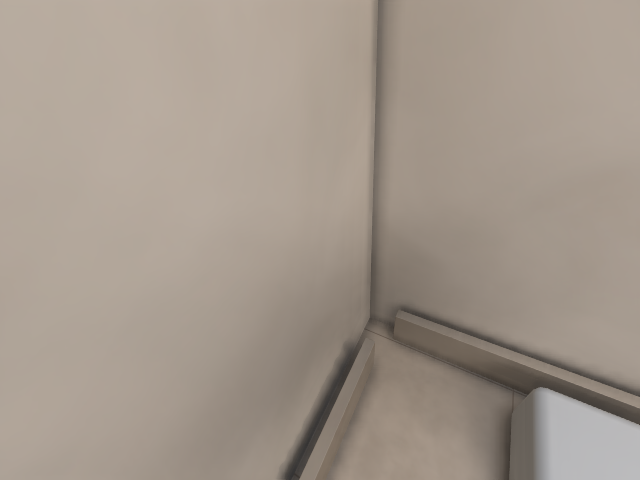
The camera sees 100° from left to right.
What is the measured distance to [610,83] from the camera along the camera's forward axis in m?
0.37

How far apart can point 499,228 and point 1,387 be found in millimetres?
694

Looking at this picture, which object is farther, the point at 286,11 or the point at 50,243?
the point at 286,11

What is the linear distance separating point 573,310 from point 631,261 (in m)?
0.16

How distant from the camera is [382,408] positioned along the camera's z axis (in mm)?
760

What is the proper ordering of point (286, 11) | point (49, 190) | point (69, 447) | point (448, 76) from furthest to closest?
point (448, 76) > point (286, 11) > point (69, 447) > point (49, 190)

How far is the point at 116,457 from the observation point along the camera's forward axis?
23.1 centimetres

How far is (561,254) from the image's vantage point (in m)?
0.53

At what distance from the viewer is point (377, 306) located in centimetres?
92.5

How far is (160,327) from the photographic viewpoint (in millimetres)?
237

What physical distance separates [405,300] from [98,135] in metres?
0.82

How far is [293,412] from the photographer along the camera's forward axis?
56.4 cm

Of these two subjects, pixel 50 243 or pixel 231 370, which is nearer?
pixel 50 243

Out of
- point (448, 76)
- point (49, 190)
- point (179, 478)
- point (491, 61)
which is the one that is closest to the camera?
point (49, 190)

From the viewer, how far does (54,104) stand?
0.15 m

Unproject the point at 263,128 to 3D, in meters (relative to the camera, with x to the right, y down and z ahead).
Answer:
(-0.060, -0.118, 0.285)

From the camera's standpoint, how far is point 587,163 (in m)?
0.43

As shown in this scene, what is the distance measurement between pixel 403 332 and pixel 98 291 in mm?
838

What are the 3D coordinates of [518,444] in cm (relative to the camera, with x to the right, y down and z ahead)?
(44.8, 46.1, 60.8)

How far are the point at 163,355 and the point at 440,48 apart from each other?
565 millimetres

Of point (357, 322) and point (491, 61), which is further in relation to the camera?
point (357, 322)

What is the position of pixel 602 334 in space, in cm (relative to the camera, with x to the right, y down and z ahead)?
(61.1, 20.4, 58.4)

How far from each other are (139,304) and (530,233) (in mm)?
647
